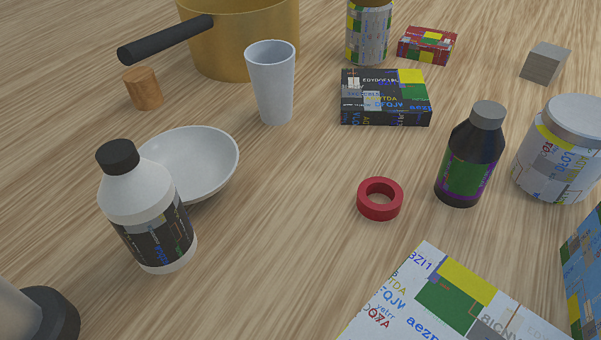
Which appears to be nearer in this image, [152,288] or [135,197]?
[135,197]

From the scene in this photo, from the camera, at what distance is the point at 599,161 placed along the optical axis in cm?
35.9

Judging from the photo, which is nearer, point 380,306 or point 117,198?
point 117,198

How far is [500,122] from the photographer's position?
1.125ft

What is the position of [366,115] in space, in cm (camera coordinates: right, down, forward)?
(9.1, -7.5, 51.0)

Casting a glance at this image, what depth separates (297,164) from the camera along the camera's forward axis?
474mm

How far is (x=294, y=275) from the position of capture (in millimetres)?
366

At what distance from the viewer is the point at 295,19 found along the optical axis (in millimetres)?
597

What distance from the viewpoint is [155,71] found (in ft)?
2.128

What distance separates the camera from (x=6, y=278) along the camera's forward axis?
1.235ft

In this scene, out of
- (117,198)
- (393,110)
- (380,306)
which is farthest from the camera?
(393,110)

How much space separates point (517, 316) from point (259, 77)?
1.222 feet

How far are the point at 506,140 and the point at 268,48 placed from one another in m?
0.341

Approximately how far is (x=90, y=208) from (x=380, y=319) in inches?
13.69

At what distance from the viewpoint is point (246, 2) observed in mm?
706

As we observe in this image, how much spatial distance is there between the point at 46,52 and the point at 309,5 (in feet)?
1.768

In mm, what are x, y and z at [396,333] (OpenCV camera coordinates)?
(80, 137, 309)
